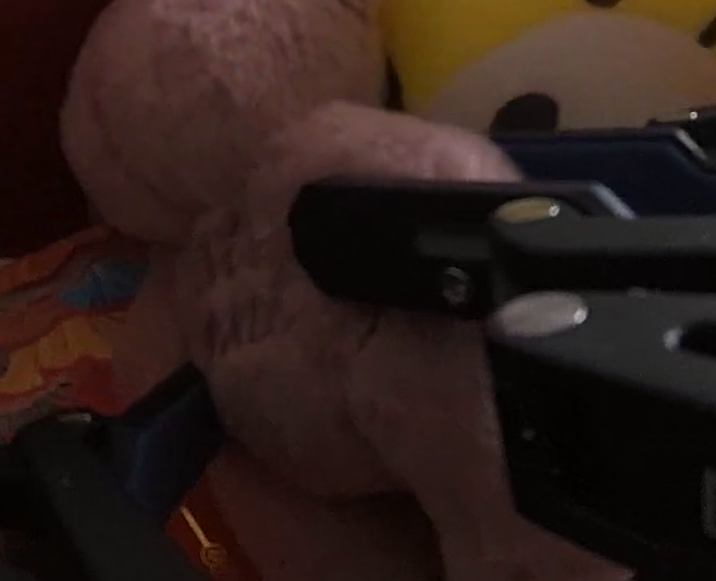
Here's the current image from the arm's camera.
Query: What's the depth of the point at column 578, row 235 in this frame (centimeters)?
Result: 7.4
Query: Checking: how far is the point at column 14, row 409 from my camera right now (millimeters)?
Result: 170
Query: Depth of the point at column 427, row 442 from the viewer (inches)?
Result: 4.4
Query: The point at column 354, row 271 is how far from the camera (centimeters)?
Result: 11.2
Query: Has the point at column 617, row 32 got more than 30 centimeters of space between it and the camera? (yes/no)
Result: No
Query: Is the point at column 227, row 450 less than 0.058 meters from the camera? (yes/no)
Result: No
